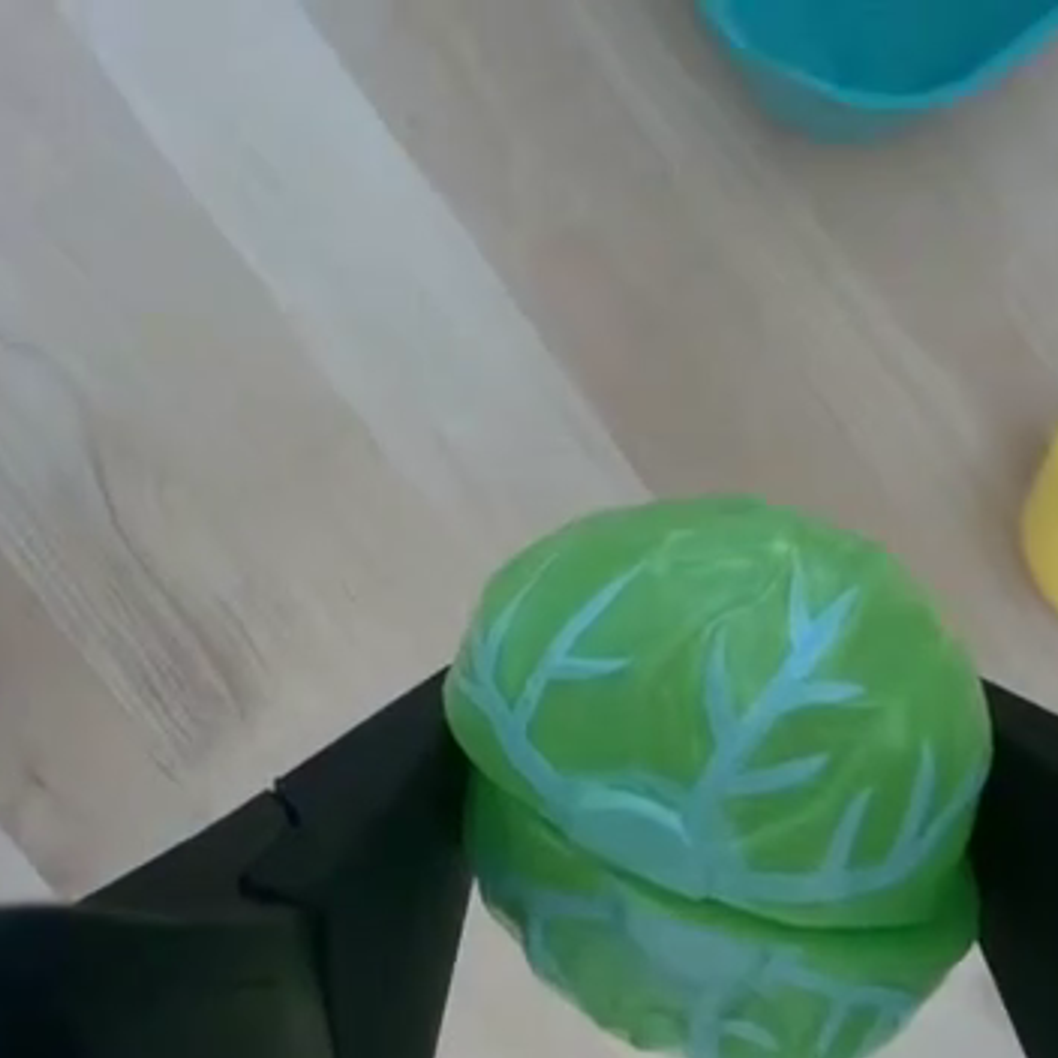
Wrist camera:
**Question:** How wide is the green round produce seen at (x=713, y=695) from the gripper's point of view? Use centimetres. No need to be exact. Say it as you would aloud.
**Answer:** five centimetres

